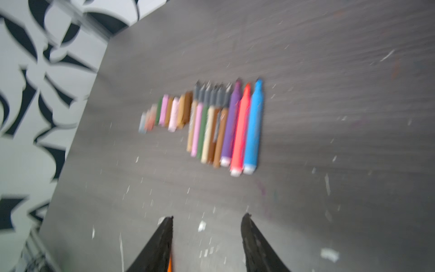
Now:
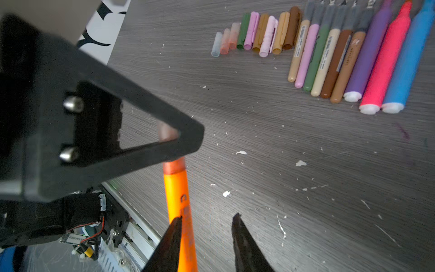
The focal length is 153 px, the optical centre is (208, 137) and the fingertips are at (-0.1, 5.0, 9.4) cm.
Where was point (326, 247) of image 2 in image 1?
out of view
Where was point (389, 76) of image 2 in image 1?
[243, 143]
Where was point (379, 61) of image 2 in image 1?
[237, 132]
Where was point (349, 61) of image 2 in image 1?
[220, 133]
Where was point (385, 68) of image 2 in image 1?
[240, 137]
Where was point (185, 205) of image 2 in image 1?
out of view
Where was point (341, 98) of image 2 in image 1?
[218, 164]
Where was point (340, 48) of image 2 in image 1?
[214, 123]
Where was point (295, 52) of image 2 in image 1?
[189, 127]
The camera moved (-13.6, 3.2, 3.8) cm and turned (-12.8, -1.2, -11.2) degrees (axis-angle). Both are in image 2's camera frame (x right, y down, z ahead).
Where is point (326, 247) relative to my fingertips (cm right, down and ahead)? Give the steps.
Match in image 1: out of view, so can't triangulate
Estimated depth ≈ 16.1 cm
Right of the camera ≈ 12.5 cm
Down from the camera ≈ 10.9 cm
From the fingertips = (right, down, depth) - fingertips = (12.5, 10.9, 16.1) - (-0.1, 5.0, 9.4) = (12.6, 5.9, 6.7) cm
Would the fingertips close on that exact spot? no
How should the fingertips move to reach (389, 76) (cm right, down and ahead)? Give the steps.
Match in image 1: (243, 143)
Lens distortion: small
Corrected for the turn = (243, 143) rotated by (12.8, 1.2, 11.2) degrees = (248, 116)
Parallax in x = 248 - 389 = -141 px
Pixels from centre = 248 - 208 = 40 px
Depth = (focal length × move right - pixels from centre × move ahead) / parallax = (153 × (-13.6) - 40 × 3.8) / (-141) = (-2080.8 - 152) / (-141) = -2232.8 / (-141) = 15.8 cm
Right of the camera ≈ 18.7 cm
Down from the camera ≈ -6.0 cm
From the fingertips = (right, down, depth) - fingertips = (18.7, -6.0, 15.8) - (-0.1, 5.0, 9.4) = (18.8, -11.0, 6.4) cm
Would the fingertips close on that exact spot? no
